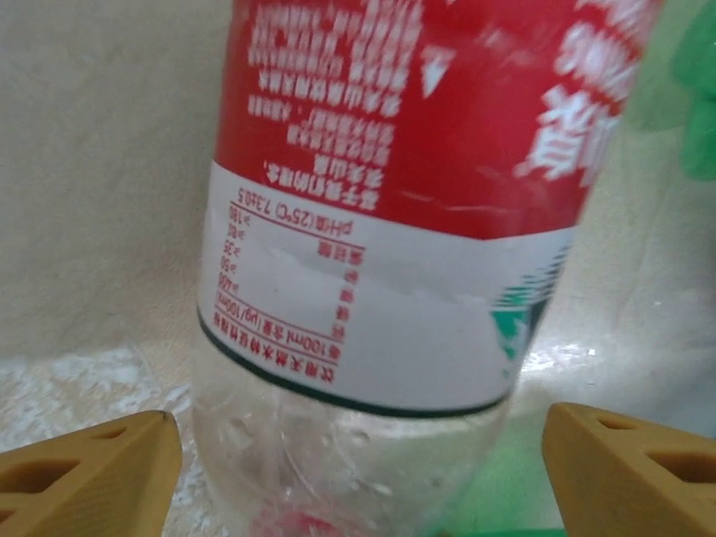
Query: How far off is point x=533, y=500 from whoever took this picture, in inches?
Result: 6.1in
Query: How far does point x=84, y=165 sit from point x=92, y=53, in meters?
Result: 0.024m
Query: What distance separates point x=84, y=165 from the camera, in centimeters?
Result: 10.0cm
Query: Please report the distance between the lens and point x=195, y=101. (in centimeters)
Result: 10.1cm
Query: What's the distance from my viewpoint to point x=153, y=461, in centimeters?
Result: 8.4cm
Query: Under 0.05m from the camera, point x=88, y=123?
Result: no
